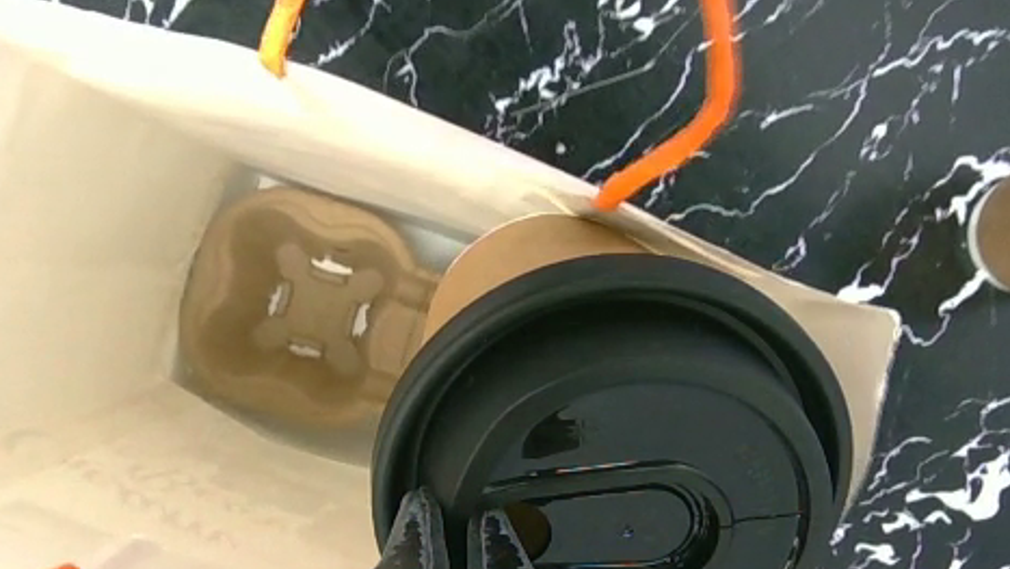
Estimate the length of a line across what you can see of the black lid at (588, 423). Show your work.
True span ≈ 7.7 cm
Edge pixels: (424, 347), (828, 535)
Span in pixels = √((828 − 424)² + (535 − 347)²) = 446 px
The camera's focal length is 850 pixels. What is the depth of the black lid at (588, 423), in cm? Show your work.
Distance = focal length × true span ÷ span in pixels = 850 × 7.7 ÷ 446 = 14.7 cm
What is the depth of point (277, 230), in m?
0.42
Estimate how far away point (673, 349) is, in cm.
13.4
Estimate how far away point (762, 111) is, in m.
0.43
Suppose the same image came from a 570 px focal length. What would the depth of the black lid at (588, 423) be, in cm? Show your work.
Distance = focal length × true span ÷ span in pixels = 570 × 7.7 ÷ 446 = 9.8 cm
